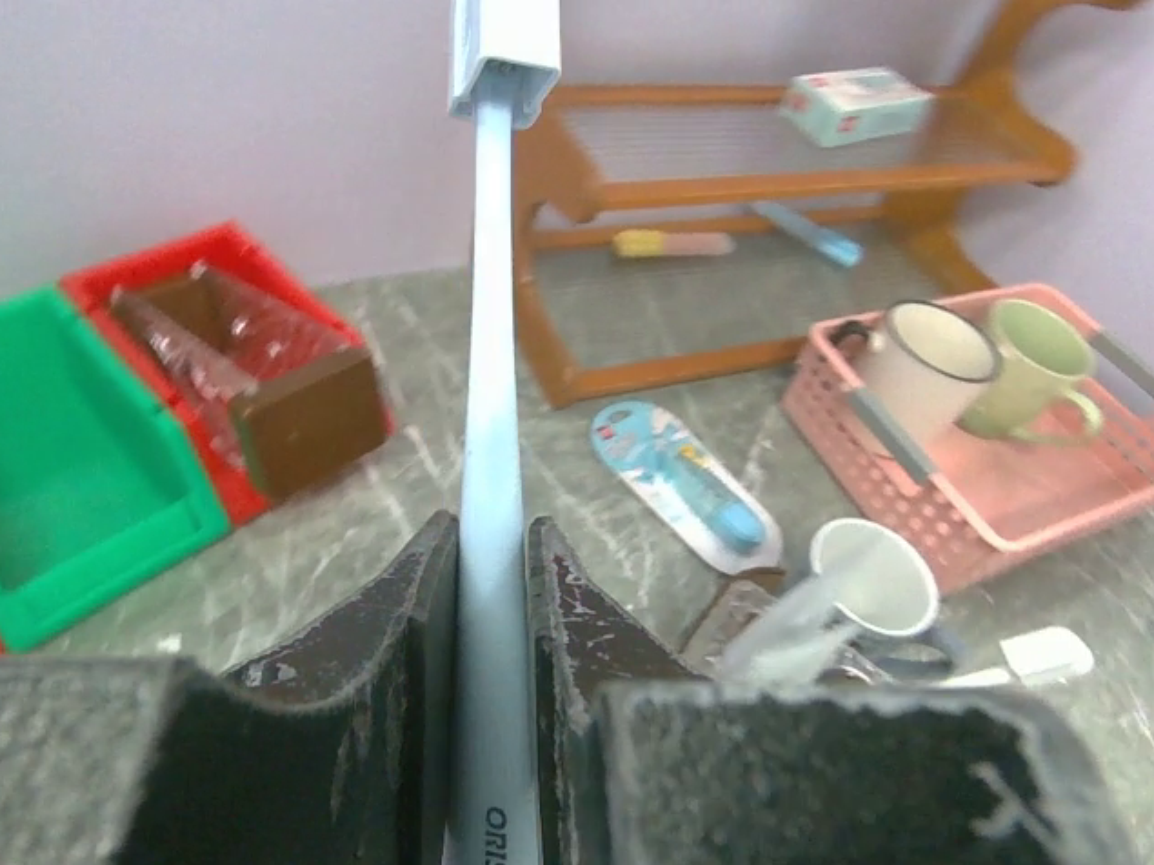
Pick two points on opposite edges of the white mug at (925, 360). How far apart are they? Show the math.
Actual size ≈ 9.0 cm
Endpoints: (886, 311), (965, 408)
Size in pixels = √((965 − 886)² + (408 − 311)²) = 125 px
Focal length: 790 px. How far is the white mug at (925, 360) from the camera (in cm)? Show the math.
Distance from the camera = focal length × actual size / size in pixels = 790 × 9.0 / 125 = 56.9 cm
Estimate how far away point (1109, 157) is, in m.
0.704
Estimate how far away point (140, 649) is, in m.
0.417
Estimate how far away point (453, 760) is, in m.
0.108
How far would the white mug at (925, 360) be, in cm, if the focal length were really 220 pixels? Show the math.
Distance from the camera = focal length × actual size / size in pixels = 220 × 9.0 / 125 = 15.8 cm
